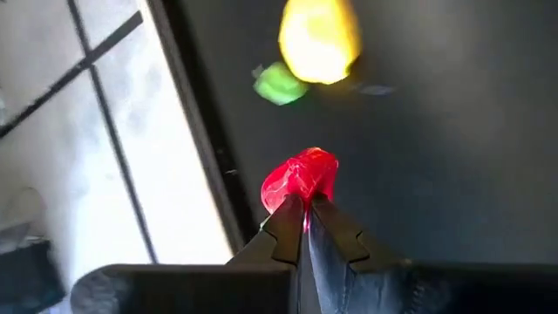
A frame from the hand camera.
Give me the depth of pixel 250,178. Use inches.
11.2 in
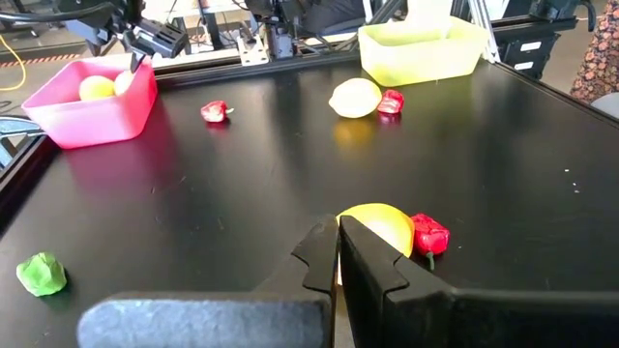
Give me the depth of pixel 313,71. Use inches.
22.9 in
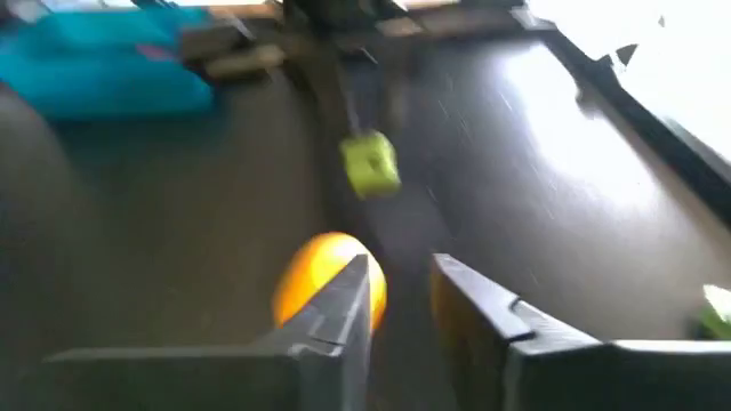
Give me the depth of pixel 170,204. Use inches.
12.2 in
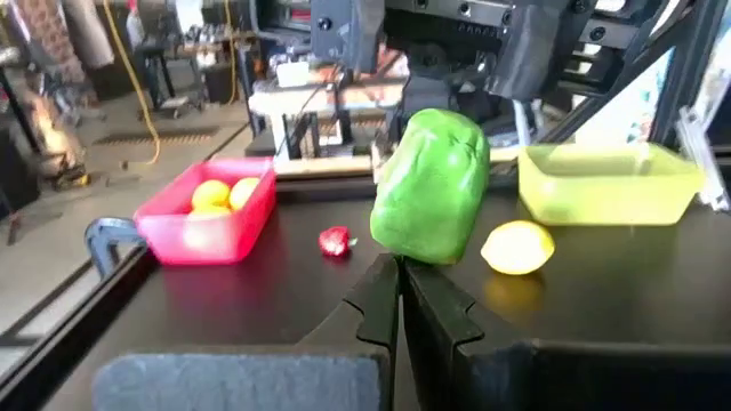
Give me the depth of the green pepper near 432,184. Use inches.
3.8 in
